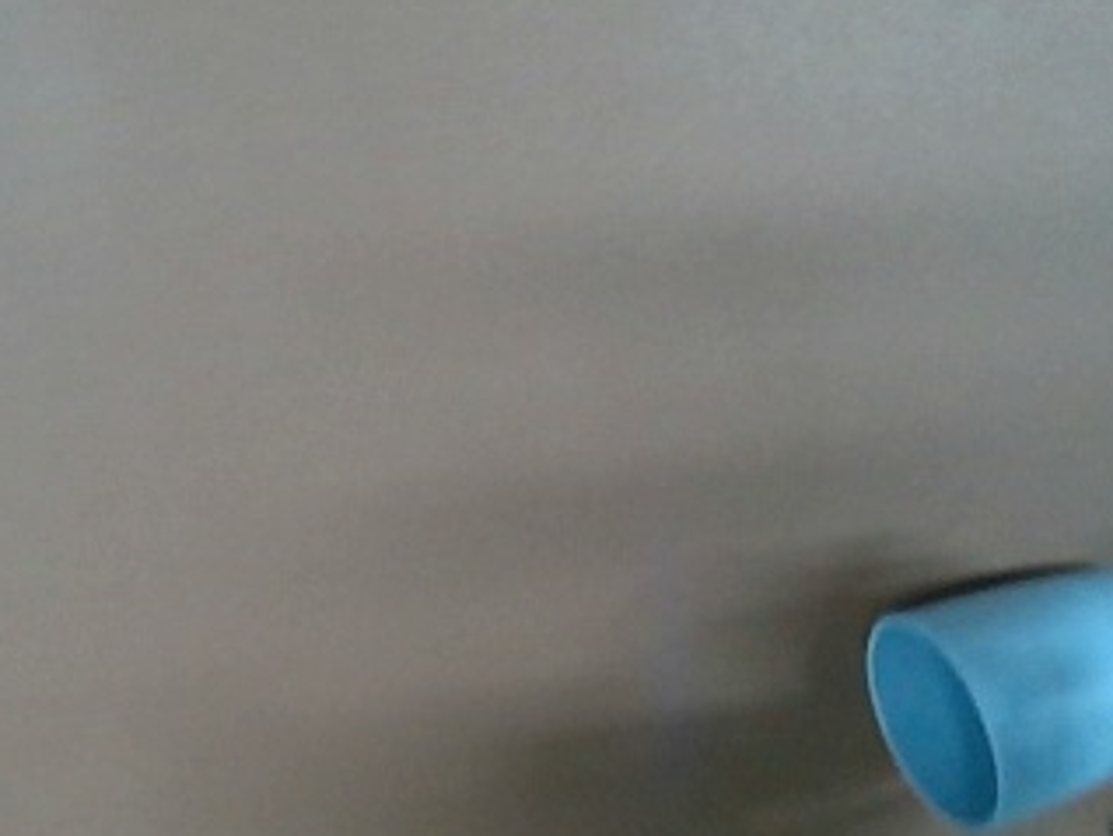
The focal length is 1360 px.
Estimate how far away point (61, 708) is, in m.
0.476
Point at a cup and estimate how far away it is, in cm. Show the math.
Location: (1020, 694)
Endpoints: (1032, 582), (1084, 792)
Size in pixels = √((1084 − 1032)² + (792 − 582)²) = 216 px
Real size ≈ 7.0 cm
Depth = focal length × real size / size in pixels = 1360 × 7.0 / 216 = 44.1 cm
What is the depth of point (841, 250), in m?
0.475
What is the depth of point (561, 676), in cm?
49.5
